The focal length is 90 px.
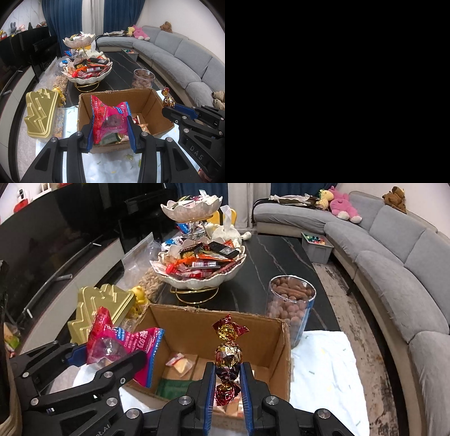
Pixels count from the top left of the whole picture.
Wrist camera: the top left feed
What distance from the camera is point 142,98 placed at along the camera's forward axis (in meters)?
0.29

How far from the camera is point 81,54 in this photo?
68.7 centimetres

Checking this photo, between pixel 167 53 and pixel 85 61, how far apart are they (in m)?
1.45

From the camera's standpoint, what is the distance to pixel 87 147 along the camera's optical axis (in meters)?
0.07

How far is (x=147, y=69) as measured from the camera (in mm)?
1438

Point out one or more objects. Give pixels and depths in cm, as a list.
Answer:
- open cardboard box [152, 96]: 27.0 cm
- red-and-pink snack packet [109, 119]: 9.5 cm
- gold-lidded container [40, 112]: 20.5 cm

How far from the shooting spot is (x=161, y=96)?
43.4 cm

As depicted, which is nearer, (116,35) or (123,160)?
(123,160)

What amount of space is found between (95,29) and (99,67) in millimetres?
2219

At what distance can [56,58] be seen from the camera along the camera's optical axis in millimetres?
430

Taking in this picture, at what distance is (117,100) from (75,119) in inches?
8.15

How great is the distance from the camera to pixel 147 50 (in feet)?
3.90

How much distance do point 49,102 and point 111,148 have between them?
0.846 feet

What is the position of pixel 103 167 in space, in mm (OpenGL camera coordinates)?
(-26, -239, -215)

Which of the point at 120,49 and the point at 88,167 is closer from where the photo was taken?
the point at 88,167

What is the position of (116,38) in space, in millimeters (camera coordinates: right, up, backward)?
(107, 1223, -1555)

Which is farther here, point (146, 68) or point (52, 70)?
point (146, 68)

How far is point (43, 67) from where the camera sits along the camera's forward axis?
1.41m
